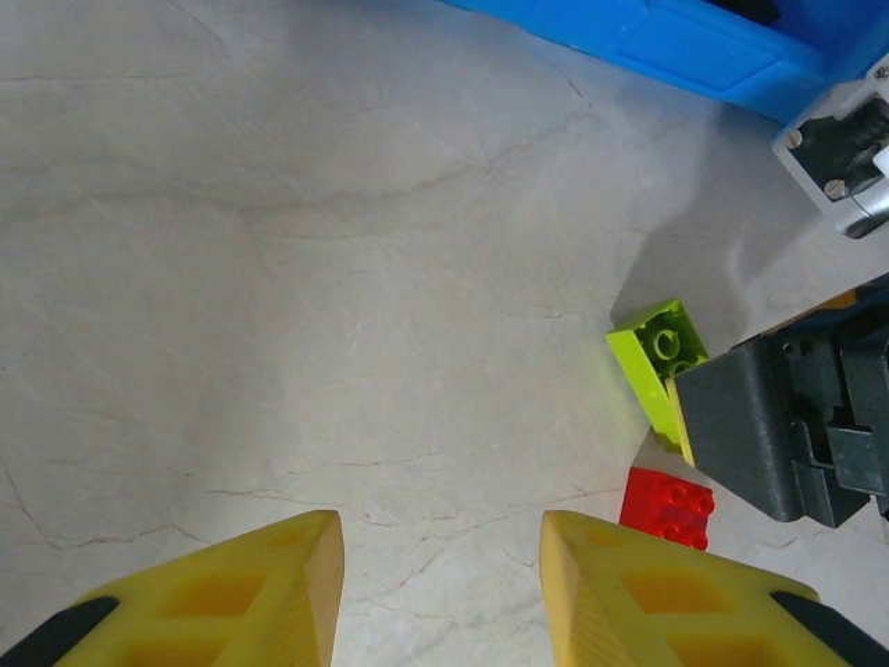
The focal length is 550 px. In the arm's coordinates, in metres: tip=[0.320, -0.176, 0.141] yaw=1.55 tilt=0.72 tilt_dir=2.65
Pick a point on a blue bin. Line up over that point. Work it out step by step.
Blue bin: pixel (692, 45)
Where the gripper would land: (319, 481)
Error right in the picture: about 0.140 m
Error up in the picture: about 0.179 m
Picture right, in the arm's axes = (cos(yaw), sin(yaw)) = (cos(1.55), sin(1.55)) = (0.021, 1.000)
Picture up, in the arm's axes = (-sin(yaw), cos(yaw)) = (-1.000, 0.021)
Move = error right * picture right + error up * picture up = 0.140 * (0.021, 1.000) + 0.179 * (-1.000, 0.021) = (-0.176, 0.144) m
Target = tip + move = (0.320, -0.176) + (-0.176, 0.144) = (0.144, -0.032) m
Length of the move = sqrt((-0.176)^2 + 0.144^2) = 0.227 m
Lined up to begin with (within 0.02 m)? 0.227 >= 0.02, so no
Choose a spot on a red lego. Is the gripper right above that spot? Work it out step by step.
Red lego: pixel (664, 506)
Where the gripper would land: (319, 481)
Error right in the picture: about 0.142 m
Error up in the picture: about -0.013 m
Picture right, in the arm's axes = (cos(yaw), sin(yaw)) = (cos(1.55), sin(1.55)) = (0.021, 1.000)
Picture up, in the arm's axes = (-sin(yaw), cos(yaw)) = (-1.000, 0.021)
Move = error right * picture right + error up * picture up = 0.142 * (0.021, 1.000) + (-0.013) * (-1.000, 0.021) = (0.016, 0.142) m
Target = tip + move = (0.320, -0.176) + (0.016, 0.142) = (0.336, -0.034) m
Length of the move = sqrt(0.016^2 + 0.142^2) = 0.143 m
Lined up (within 0.02 m)? 0.143 >= 0.02, so no
